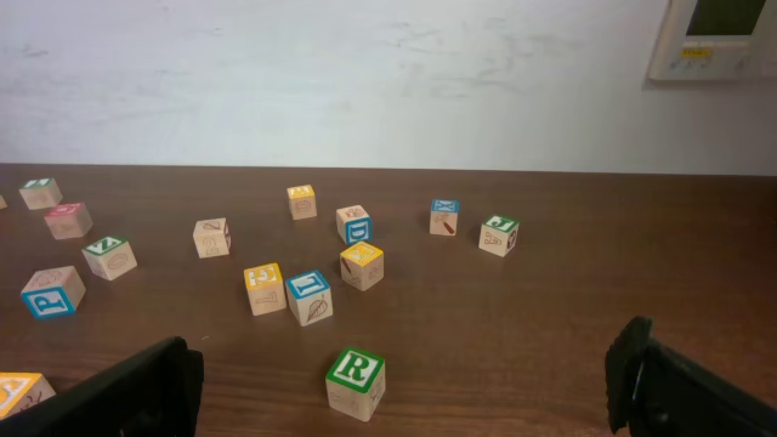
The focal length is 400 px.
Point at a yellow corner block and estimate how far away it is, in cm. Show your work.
Position in the image: (262, 274)
Edge pixels: (246, 280), (280, 271)
Size in pixels = √((280 - 246)² + (280 - 271)²) = 35 px
Physical size ≈ 3.0 cm
Depth = focal length × physical size / size in pixels = 400 × 3.0 / 35 = 34.3 cm
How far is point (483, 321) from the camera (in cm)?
33.8
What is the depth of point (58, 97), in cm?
59.5
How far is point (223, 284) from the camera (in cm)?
38.3
